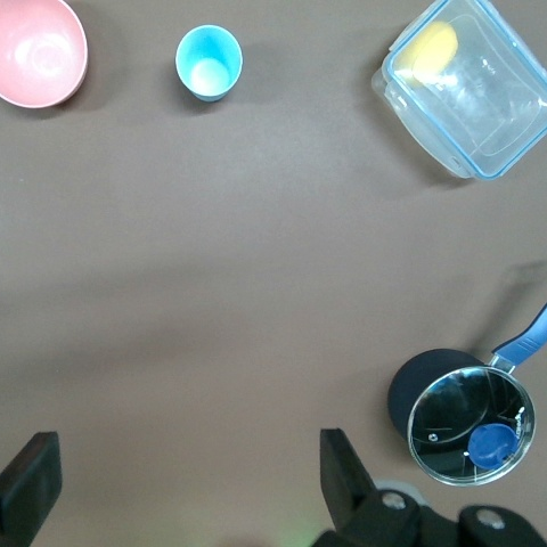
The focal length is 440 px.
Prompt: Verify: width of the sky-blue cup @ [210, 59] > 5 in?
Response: No.

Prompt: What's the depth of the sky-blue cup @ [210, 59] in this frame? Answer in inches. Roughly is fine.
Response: Estimated at 22 in.

